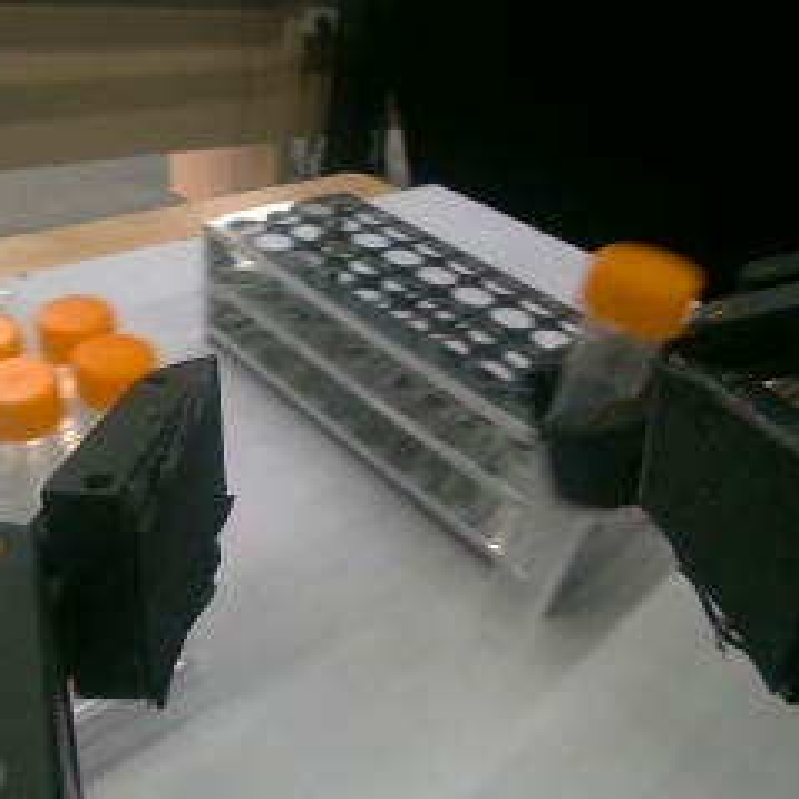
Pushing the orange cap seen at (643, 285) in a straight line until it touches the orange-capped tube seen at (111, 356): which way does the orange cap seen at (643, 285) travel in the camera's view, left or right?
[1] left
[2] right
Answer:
1
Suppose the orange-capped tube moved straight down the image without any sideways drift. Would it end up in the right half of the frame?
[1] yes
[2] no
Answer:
2
